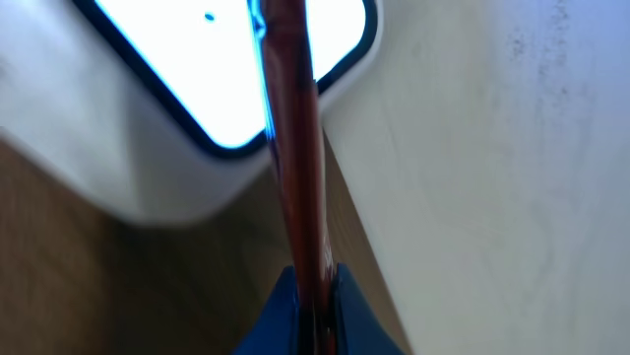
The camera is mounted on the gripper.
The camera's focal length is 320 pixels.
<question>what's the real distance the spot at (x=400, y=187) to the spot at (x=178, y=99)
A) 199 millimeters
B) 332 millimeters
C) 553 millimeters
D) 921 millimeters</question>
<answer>A)</answer>
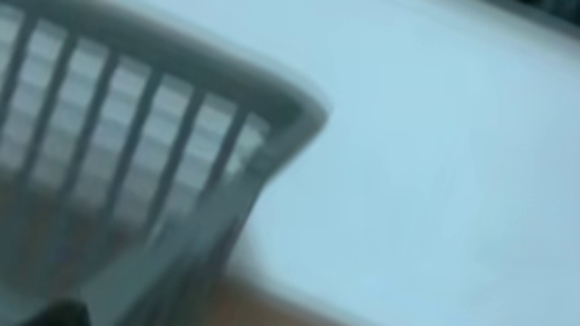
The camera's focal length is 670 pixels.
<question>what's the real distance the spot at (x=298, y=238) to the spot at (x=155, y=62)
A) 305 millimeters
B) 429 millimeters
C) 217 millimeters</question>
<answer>A)</answer>
